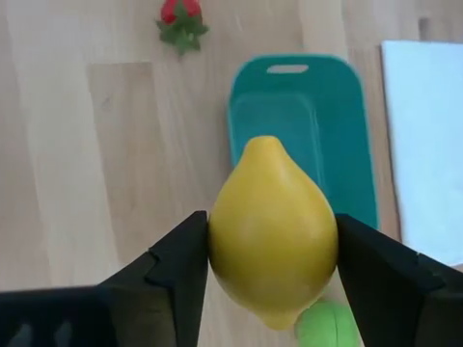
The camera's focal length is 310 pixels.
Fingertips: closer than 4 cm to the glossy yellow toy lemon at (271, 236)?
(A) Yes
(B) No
(A) Yes
